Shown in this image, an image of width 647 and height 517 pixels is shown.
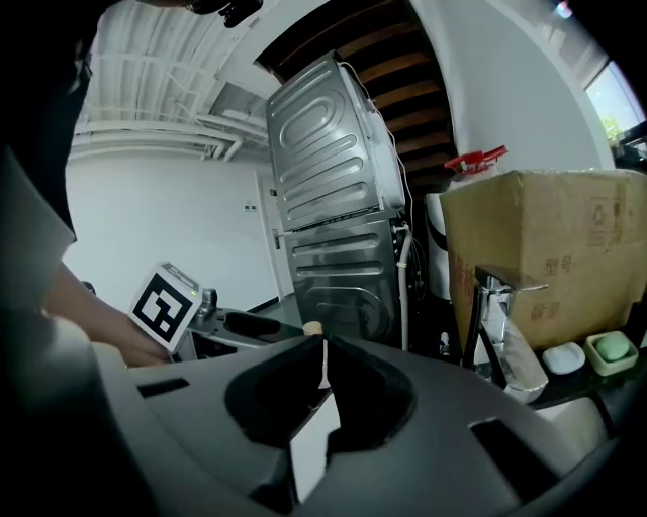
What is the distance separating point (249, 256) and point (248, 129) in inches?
63.75

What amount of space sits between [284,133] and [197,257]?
5.468 feet

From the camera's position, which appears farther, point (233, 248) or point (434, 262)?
point (233, 248)

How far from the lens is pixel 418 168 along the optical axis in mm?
1500

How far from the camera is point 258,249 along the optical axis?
6.837ft

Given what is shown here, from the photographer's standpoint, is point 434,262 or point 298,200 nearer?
point 298,200

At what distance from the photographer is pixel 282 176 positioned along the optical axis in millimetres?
649

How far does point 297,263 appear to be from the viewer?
0.704m

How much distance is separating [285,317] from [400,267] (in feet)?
5.826

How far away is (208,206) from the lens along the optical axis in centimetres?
157.9

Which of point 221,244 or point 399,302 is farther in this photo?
point 221,244

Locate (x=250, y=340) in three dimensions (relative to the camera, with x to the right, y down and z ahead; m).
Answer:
(-0.083, 0.091, 0.146)

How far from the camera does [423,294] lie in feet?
3.111

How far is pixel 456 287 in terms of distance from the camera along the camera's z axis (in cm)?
42.0

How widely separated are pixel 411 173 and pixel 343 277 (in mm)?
1832

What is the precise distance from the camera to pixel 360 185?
0.476 m

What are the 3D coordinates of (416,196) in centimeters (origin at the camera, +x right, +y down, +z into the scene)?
(122.4, -84.7, 181.6)
